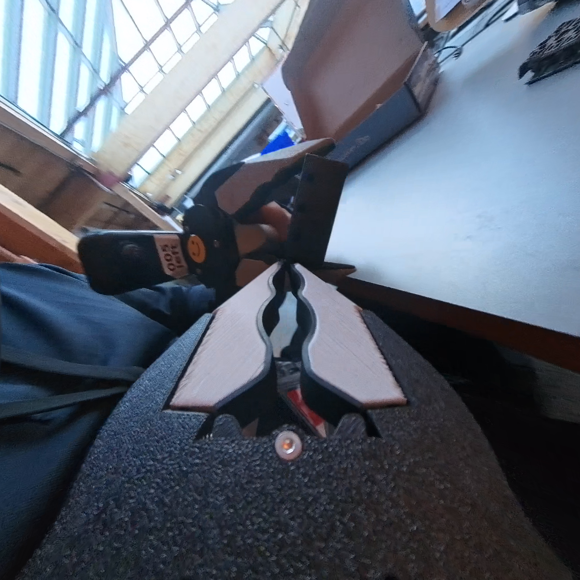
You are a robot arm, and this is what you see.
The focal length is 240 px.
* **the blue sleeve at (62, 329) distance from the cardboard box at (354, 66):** 77.8 cm
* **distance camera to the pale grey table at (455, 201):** 18.5 cm
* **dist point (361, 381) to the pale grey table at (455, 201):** 18.3 cm
